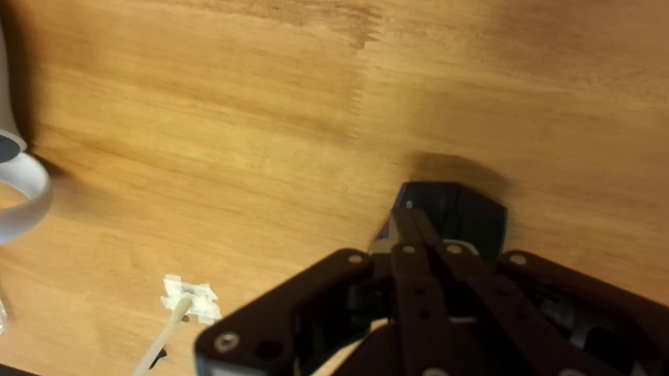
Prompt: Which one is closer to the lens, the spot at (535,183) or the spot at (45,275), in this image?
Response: the spot at (535,183)

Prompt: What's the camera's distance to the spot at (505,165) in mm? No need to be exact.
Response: 191 millimeters

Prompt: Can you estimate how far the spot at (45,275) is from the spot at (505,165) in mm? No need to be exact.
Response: 356 millimeters

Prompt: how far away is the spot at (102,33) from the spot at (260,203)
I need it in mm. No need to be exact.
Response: 123 millimeters

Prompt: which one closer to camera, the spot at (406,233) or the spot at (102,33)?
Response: the spot at (406,233)

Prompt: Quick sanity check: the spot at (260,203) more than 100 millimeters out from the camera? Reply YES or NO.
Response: YES

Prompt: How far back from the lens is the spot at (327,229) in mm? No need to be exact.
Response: 232 millimeters

